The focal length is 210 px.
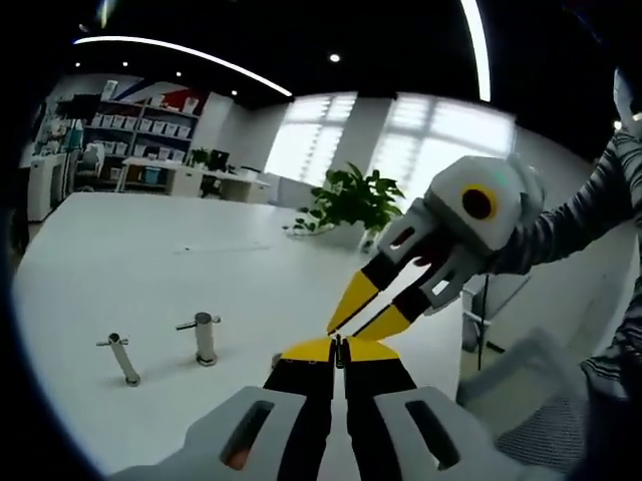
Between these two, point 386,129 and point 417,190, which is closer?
point 417,190

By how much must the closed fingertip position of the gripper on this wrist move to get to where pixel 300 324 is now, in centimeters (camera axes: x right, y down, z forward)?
(-5.8, 7.0, 21.2)

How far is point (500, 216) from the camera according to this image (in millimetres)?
107

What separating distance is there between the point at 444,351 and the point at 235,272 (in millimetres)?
465

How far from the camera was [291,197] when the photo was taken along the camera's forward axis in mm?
1486

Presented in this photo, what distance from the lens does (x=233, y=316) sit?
283 mm

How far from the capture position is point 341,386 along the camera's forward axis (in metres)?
0.224

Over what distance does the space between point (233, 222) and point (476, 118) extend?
304.2cm

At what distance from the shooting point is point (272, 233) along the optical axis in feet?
2.473

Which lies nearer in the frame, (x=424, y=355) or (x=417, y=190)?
(x=424, y=355)

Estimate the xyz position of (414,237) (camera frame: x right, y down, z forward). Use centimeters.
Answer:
(6.3, -0.6, 15.8)

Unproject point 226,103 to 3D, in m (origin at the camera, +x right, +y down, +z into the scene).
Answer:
(-2.759, -3.643, 4.036)

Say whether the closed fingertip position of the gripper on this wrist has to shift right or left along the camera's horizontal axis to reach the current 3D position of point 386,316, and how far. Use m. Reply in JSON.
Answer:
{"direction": "right", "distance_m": 0.032}

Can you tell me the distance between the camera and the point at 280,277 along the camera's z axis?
462mm

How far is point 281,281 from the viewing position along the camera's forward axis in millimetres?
445

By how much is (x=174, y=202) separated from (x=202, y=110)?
16.218ft

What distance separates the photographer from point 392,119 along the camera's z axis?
2.642 metres

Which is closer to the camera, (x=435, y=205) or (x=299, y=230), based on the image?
(x=435, y=205)

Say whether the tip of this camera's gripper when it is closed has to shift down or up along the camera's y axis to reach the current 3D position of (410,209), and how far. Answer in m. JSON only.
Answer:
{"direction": "up", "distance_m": 0.088}

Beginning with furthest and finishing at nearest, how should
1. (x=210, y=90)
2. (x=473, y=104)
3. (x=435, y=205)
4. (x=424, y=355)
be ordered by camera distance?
1. (x=210, y=90)
2. (x=473, y=104)
3. (x=424, y=355)
4. (x=435, y=205)

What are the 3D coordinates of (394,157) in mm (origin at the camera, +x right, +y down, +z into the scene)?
(829, -1197, 2642)

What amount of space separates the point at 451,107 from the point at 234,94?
16.529 ft

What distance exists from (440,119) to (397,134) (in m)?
0.677

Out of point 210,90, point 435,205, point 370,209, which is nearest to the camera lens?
point 435,205

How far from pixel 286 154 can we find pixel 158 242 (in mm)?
3957

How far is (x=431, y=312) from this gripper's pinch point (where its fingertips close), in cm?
7.4

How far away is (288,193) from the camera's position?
146.4cm
